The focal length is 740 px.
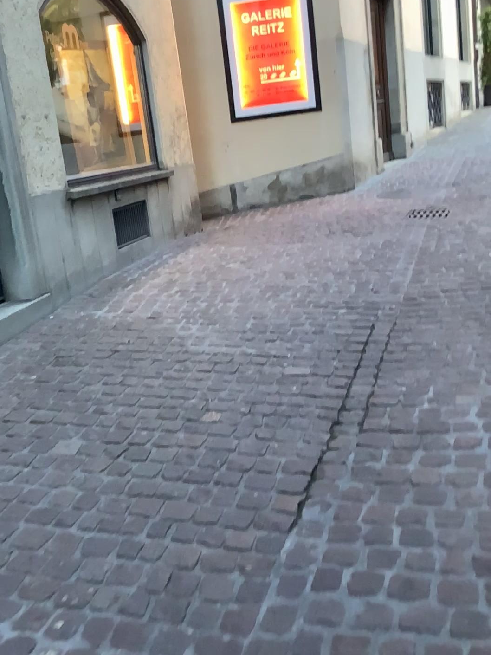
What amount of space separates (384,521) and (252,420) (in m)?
0.84

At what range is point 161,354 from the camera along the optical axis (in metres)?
3.70

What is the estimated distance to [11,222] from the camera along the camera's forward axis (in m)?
4.32

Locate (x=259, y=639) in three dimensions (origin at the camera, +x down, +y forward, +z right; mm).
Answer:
(740, 1793, 32)

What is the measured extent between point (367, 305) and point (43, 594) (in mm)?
2710

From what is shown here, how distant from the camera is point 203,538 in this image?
7.19 ft

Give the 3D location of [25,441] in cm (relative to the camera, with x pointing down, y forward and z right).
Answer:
(43, 283, -84)

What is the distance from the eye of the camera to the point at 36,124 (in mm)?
4564

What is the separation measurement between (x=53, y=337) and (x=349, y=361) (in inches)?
64.7

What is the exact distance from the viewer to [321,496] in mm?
2358

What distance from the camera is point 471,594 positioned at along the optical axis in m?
1.84

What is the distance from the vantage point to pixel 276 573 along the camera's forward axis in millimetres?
2021

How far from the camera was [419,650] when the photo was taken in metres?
1.69

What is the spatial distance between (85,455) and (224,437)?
512 millimetres

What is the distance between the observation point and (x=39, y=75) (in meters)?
4.60

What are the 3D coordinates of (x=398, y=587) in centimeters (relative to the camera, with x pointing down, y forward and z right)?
(66, 191, 39)

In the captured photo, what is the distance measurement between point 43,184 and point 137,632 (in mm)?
3392

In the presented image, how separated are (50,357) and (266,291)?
151 centimetres
